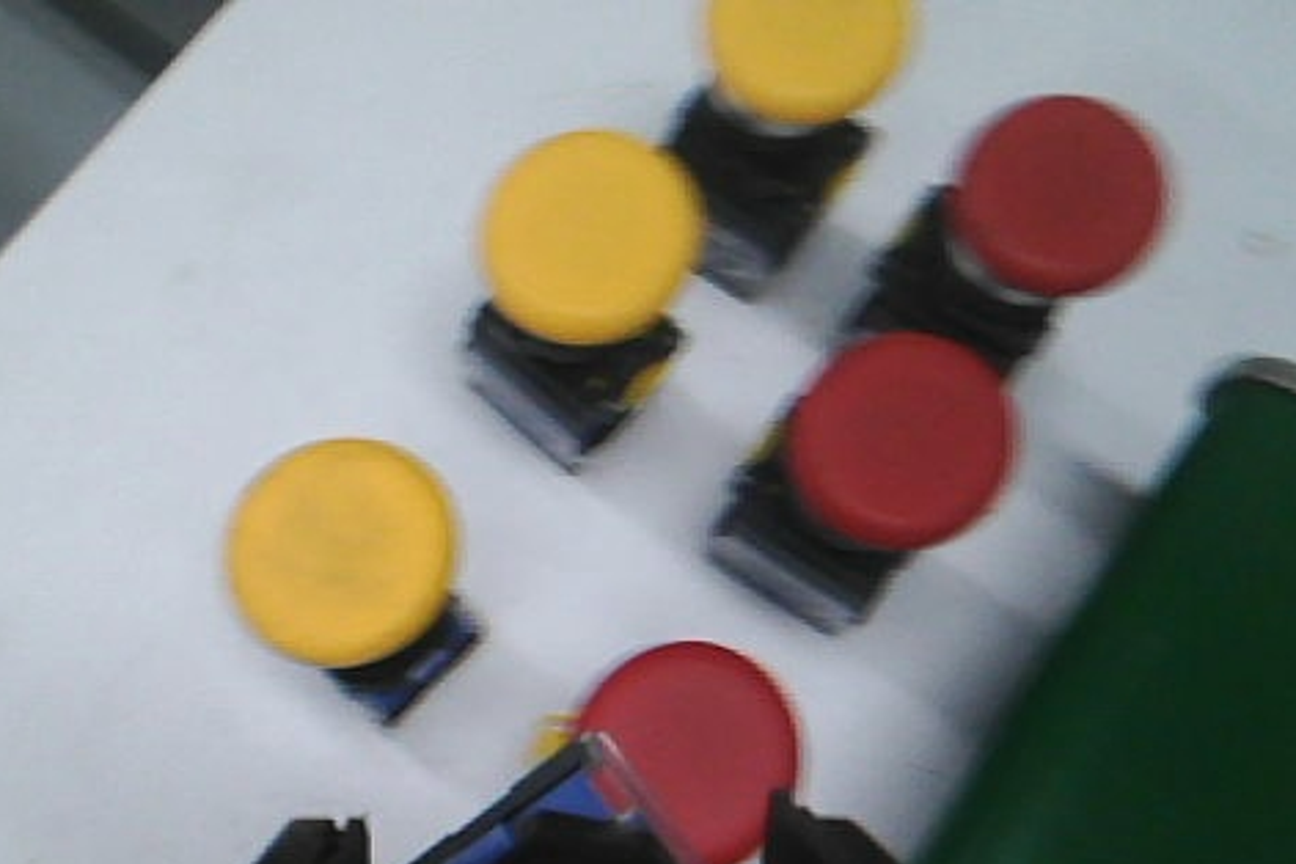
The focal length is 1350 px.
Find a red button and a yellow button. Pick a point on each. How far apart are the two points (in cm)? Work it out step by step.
Red button: pixel (1057, 204), depth ≈ 23.4 cm
Yellow button: pixel (592, 218), depth ≈ 22.9 cm
Difference in the image plane ≈ 8.0 cm
Depth difference = 23.4 − 22.9 = 0.5 cm
Total distance = √(difference in the image plane² + depth difference²) = √(8.0² + 0.5²) = 8.0 cm
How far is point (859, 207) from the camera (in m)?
0.31
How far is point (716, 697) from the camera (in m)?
0.22
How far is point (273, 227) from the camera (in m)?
0.31
